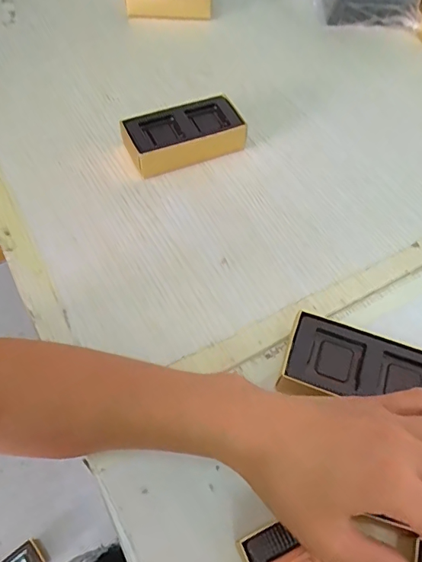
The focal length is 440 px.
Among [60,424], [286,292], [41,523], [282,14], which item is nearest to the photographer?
[60,424]

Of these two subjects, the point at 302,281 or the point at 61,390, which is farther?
the point at 302,281

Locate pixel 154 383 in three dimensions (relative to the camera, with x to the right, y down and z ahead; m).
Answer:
(-0.034, 0.061, 0.264)

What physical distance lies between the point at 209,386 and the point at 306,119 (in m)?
0.356

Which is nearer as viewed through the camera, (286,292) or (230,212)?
(286,292)

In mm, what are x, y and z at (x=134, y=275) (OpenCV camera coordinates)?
(-64, -5, 367)

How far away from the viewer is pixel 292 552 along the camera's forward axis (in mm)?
242

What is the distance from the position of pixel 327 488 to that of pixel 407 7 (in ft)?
1.990

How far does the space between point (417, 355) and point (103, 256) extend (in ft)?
0.848

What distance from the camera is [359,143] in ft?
1.560

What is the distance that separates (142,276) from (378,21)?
0.525 meters

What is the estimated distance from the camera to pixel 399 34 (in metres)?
0.605

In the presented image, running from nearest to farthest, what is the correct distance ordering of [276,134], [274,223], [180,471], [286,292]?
[180,471], [286,292], [274,223], [276,134]

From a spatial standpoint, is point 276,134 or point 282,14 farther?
point 282,14

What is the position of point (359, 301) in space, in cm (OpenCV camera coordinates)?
(12.3, 1.7, 36.6)

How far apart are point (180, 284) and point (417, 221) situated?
23.3 cm

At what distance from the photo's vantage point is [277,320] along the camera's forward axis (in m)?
0.350

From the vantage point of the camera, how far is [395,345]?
31.2 cm

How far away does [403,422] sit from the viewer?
23.6 centimetres

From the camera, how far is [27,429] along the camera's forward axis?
0.262m

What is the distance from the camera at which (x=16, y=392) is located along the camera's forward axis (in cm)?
26.4

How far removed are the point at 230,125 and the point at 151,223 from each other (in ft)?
0.434

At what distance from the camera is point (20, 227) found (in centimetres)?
40.0
